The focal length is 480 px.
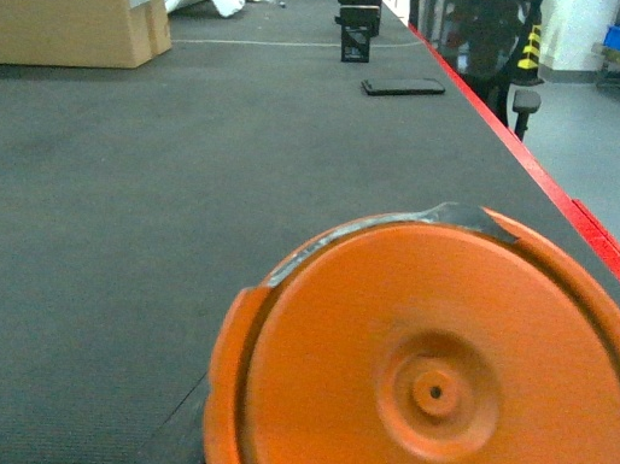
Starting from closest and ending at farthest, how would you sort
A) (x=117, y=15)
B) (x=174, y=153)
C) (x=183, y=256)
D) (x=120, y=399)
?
(x=120, y=399)
(x=183, y=256)
(x=174, y=153)
(x=117, y=15)

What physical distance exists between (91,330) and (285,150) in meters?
0.432

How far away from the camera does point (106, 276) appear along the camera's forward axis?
472mm

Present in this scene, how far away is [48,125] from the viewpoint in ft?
2.741

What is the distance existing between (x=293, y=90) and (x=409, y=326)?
3.321ft

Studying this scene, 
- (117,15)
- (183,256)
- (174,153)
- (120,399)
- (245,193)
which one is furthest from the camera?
(117,15)

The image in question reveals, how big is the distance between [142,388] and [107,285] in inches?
5.40

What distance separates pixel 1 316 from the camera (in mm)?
424

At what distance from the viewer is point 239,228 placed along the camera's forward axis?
0.552 meters

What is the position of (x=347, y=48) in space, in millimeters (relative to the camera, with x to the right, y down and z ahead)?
(99, -478, 1253)

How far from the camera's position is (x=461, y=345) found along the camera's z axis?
7.3 cm

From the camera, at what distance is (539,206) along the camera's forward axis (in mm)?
618

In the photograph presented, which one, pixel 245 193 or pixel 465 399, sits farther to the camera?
pixel 245 193

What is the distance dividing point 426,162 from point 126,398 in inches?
21.14

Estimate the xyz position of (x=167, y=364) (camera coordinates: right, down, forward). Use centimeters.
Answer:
(-11.2, 10.4, 38.1)

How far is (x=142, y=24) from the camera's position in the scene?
119.4 cm

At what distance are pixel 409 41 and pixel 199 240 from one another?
123.8 centimetres

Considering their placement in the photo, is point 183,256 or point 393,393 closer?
point 393,393

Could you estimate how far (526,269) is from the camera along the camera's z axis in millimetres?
72

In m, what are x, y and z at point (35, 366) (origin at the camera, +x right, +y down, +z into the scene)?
(-0.213, 0.105, 0.377)

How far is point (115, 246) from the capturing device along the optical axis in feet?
1.702

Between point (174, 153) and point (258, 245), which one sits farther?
point (174, 153)

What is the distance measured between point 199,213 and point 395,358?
530mm
